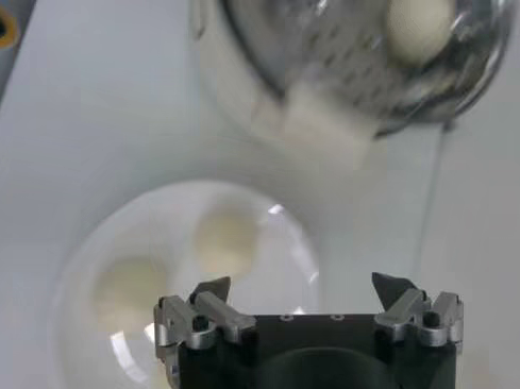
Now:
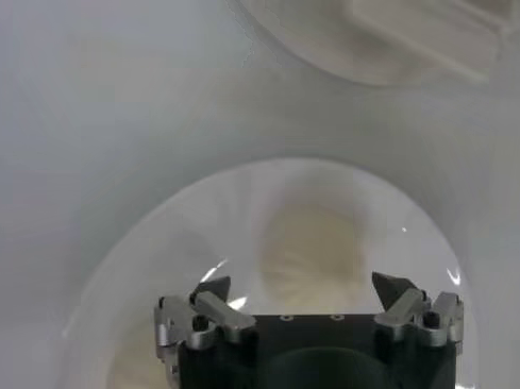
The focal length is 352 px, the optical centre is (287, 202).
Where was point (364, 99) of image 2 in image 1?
[275, 151]
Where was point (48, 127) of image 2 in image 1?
[78, 139]
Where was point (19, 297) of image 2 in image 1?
[43, 236]
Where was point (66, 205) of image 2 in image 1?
[80, 187]
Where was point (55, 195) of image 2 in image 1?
[75, 179]
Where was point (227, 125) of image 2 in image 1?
[186, 154]
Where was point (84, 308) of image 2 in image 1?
[84, 248]
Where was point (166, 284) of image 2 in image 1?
[134, 242]
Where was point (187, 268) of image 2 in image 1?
[148, 235]
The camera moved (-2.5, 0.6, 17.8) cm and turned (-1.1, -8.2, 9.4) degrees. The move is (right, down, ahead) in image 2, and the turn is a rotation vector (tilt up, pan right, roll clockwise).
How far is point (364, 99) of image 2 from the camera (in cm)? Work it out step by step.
Match in image 1: (275, 151)
Lens distortion: small
Without the rotation = (275, 151) rotated by (1.1, 8.2, -9.4) degrees = (317, 142)
Disparity in x = 317 − 364 = -47 px
Pixels from centre = 317 − 287 = 30 px
Depth = (focal length × move right − pixels from centre × move ahead) / disparity = (352 × (-2.5) − 30 × 17.8) / (-47) = (-880 − 534) / (-47) = -1414 / (-47) = 30.1 cm
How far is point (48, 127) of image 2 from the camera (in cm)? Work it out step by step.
Match in image 1: (78, 139)
Lens distortion: small
Without the rotation = (78, 139) rotated by (1.1, 8.2, -9.4) degrees = (133, 165)
Disparity in x = 133 − 48 = 85 px
Pixels from centre = 133 − 287 = -154 px
Depth = (focal length × move right − pixels from centre × move ahead) / disparity = (352 × (-2.5) − (-154) × 17.8) / 85 = (-880 − (-2741.2)) / 85 = 1861.2 / 85 = 21.9 cm
